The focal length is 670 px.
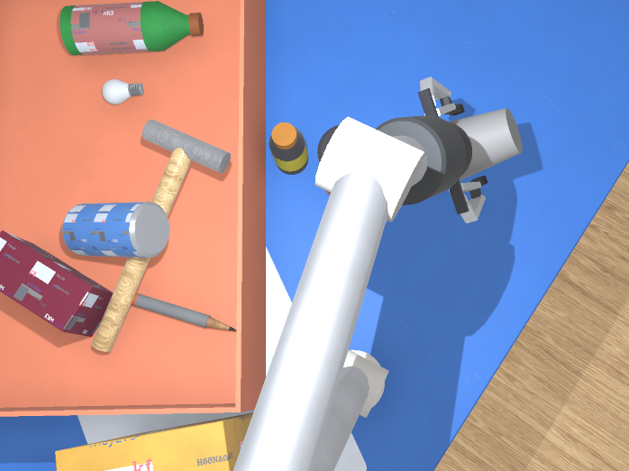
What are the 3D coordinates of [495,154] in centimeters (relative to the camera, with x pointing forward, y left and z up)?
(72.0, -19.5, 8.8)

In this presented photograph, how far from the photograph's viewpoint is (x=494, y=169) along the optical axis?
868mm

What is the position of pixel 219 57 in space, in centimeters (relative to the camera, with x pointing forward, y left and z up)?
(92.8, 13.2, 24.8)

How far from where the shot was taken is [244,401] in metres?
0.682

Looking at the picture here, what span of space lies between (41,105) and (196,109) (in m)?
0.219

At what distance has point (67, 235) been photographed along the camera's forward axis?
2.698 ft

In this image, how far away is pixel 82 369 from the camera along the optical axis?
0.847 meters

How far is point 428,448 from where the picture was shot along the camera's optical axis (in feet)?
2.622

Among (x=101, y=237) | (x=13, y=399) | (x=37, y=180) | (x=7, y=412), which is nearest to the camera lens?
(x=7, y=412)

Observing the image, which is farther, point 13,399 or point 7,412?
point 13,399

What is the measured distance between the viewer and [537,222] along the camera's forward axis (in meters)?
0.848

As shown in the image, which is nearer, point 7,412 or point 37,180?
point 7,412

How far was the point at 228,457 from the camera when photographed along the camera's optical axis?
0.591 meters

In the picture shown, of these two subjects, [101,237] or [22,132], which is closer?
[101,237]

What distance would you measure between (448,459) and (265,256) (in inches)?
30.36

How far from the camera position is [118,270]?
87.2 centimetres

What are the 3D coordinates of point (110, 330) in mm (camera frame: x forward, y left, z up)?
(826, 250, -116)

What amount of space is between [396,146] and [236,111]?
490 mm

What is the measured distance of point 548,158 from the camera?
2.839ft

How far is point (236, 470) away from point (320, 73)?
652 millimetres

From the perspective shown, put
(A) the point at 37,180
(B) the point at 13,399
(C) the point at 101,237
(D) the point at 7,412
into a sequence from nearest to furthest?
(D) the point at 7,412
(C) the point at 101,237
(B) the point at 13,399
(A) the point at 37,180

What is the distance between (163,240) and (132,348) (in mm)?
151
